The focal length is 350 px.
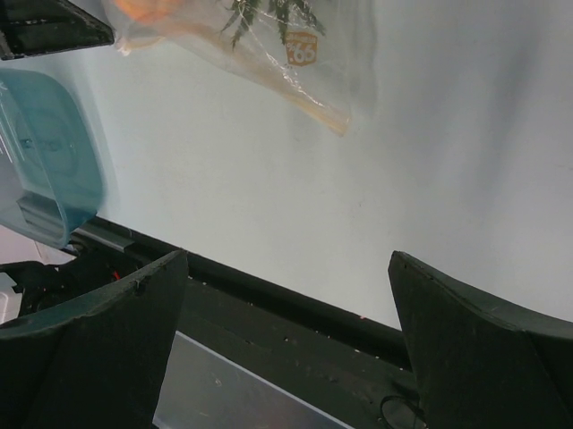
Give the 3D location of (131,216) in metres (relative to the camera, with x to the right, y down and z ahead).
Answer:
(-0.224, 0.007, 0.498)

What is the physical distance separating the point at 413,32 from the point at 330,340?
0.289 metres

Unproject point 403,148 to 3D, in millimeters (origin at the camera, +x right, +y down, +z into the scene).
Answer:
(81, -45, 249)

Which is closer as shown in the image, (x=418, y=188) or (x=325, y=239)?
(x=418, y=188)

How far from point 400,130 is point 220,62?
0.165m

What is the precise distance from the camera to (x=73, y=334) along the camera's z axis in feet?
0.236

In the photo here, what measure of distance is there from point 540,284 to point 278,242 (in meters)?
0.218

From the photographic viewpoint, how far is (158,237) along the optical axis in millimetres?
479

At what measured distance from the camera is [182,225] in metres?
0.437

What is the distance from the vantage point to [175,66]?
1.109ft

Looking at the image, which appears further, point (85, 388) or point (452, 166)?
point (452, 166)

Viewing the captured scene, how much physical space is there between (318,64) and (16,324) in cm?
24.1

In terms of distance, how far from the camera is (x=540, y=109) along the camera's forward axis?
198 mm

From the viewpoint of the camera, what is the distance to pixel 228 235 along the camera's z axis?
0.393 m

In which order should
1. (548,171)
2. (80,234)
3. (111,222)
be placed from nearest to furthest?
(548,171), (111,222), (80,234)

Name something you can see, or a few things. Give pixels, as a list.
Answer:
- bag [269, 54]

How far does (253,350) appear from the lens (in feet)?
1.476

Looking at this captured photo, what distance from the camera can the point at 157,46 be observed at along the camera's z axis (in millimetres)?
341
